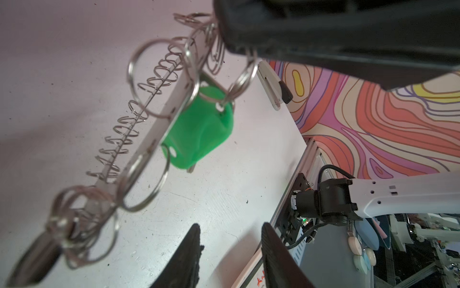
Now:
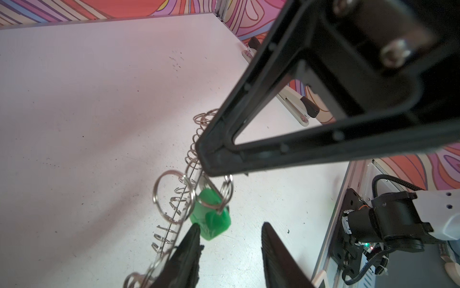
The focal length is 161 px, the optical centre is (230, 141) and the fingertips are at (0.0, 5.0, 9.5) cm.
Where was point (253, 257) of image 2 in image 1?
[212, 221]
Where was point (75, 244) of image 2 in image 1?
out of view
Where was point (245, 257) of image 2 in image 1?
[205, 221]
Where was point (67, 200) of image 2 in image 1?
out of view
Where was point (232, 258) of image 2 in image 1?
[191, 220]
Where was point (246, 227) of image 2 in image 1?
[209, 192]
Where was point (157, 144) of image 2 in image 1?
[116, 80]
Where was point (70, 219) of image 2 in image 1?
out of view
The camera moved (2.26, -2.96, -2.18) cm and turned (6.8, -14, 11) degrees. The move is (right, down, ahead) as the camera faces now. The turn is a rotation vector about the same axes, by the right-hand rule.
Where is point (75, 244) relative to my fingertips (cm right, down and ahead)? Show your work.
Same point in image 1: out of view, so can't triangulate
Depth ~ 20.7 cm
Right of the camera ~ -20.0 cm
Down from the camera ~ 12.4 cm
From the fingertips = (right, down, depth) - fingertips = (-20.0, 12.4, 20.7) - (0.0, 5.0, 9.5) = (-20.0, 7.4, 11.2) cm
Is that point where the fingertips would close? no
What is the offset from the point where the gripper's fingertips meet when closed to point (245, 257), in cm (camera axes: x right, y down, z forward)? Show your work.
Same point in image 1: (205, 221)
Lens distortion: small, but non-square pixels can throw off triangulation
Depth ~ 27.5 cm
Right of the camera ~ 2.6 cm
Down from the camera ~ 18.5 cm
From the fingertips = (right, down, depth) - fingertips = (2.6, 18.5, 27.5) - (0.0, 5.0, 9.5) = (2.6, 13.5, 18.0) cm
Is that point where the fingertips would close? no
